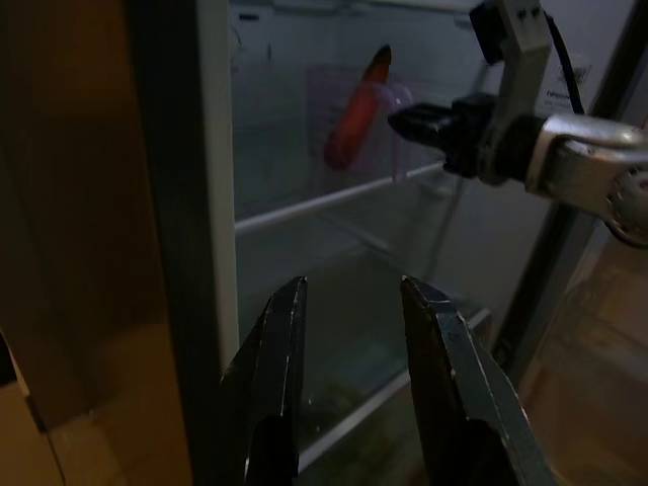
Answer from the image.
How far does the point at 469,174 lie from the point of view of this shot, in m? 0.344 m.
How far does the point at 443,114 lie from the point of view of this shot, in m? 0.344 m.
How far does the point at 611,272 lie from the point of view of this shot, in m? 0.489 m.
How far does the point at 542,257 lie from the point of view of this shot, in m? 0.548 m.
